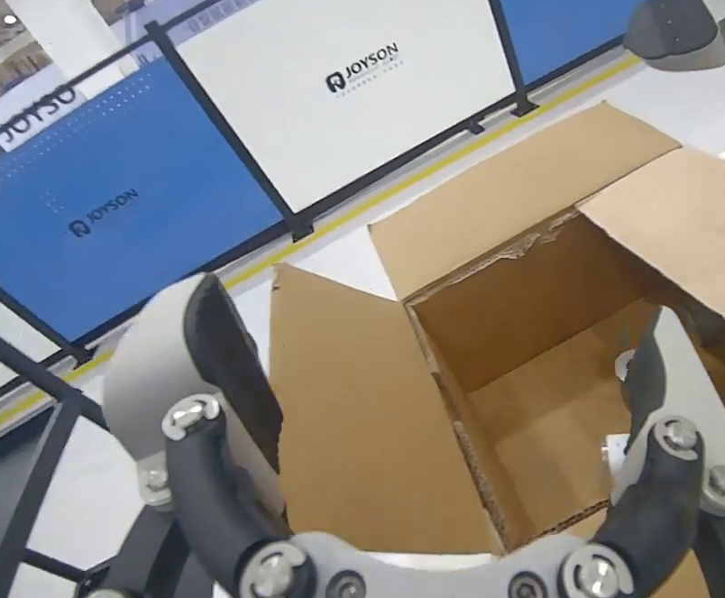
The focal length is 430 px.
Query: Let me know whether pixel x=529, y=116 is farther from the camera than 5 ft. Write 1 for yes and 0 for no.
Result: 1
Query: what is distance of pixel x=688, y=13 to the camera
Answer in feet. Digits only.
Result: 0.6
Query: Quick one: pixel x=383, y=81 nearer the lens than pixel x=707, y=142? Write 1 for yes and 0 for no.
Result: 0
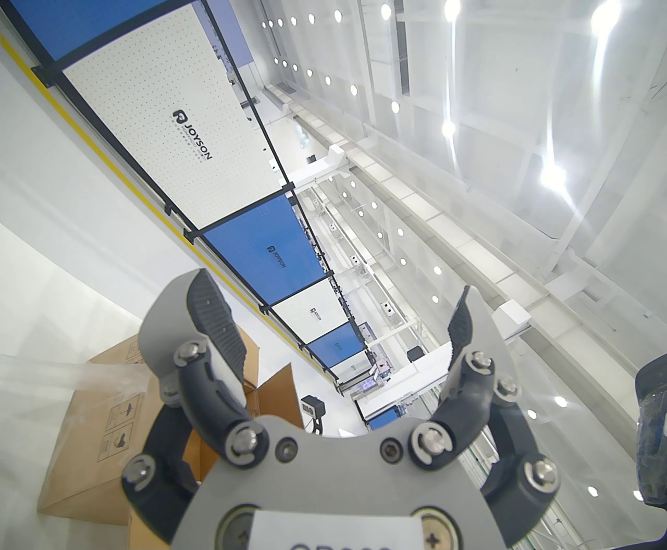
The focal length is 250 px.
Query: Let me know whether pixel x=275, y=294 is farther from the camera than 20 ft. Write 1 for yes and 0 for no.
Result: 0
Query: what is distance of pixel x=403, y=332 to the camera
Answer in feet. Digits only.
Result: 24.4
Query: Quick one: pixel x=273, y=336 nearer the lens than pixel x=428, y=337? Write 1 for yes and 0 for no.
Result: 1
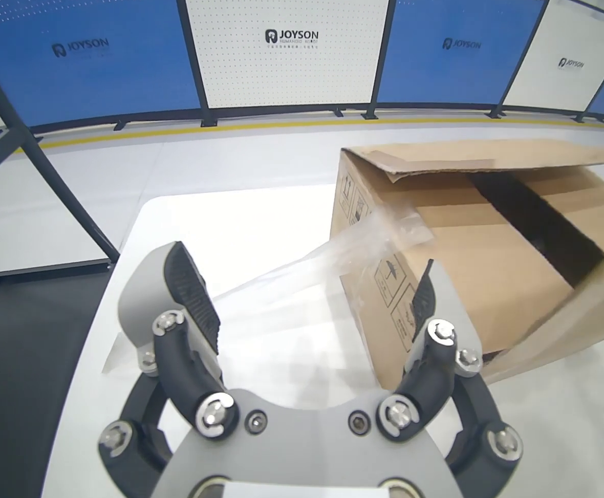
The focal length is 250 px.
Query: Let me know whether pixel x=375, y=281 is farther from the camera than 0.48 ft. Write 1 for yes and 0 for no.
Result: 1
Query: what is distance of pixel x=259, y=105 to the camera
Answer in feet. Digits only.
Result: 6.8
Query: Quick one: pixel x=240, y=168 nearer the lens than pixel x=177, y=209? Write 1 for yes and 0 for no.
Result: 0
